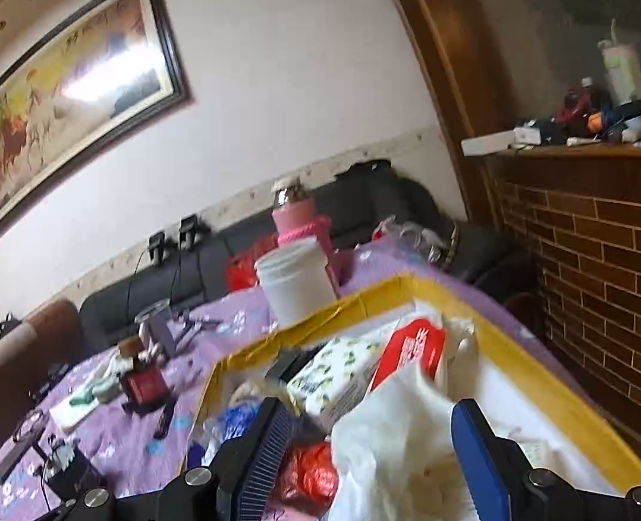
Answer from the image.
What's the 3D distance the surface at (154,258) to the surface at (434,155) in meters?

The surface at (154,258) and the surface at (434,155) sit about 1.48 metres from each other.

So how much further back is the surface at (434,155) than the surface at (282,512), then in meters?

The surface at (434,155) is more remote from the camera than the surface at (282,512) by 1.59 metres.

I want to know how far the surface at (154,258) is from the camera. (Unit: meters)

The distance between the lens and the surface at (154,258) is 1.67 metres.

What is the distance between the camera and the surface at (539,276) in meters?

The scene depth at the surface at (539,276) is 1.02 metres.

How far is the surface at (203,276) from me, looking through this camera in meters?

The surface at (203,276) appears at a camera distance of 1.57 metres.

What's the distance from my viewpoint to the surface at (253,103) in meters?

From where the picture was taken, the surface at (253,103) is about 1.69 metres away.

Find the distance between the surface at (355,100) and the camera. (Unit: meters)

The distance between the lens and the surface at (355,100) is 1.71 metres.

